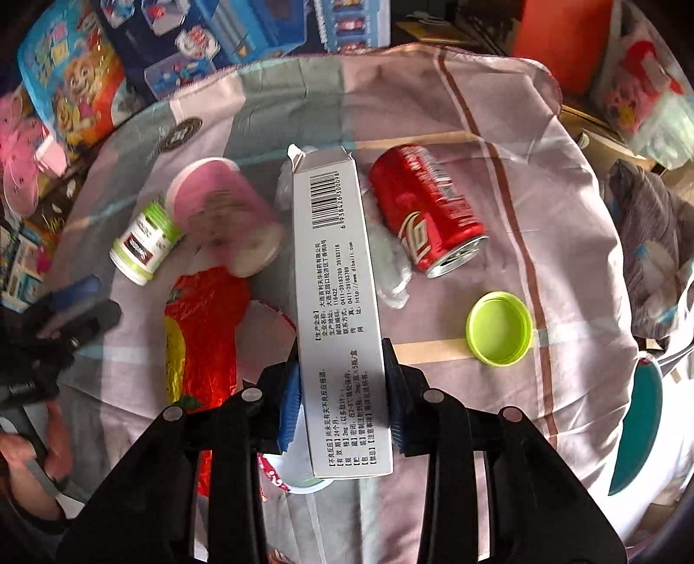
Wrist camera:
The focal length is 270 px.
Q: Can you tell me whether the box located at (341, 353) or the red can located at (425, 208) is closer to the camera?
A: The box.
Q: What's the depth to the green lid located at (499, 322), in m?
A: 0.172 meters.
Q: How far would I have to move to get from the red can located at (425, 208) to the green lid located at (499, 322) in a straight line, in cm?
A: 10.1 centimeters.
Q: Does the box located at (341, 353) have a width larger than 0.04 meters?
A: No.
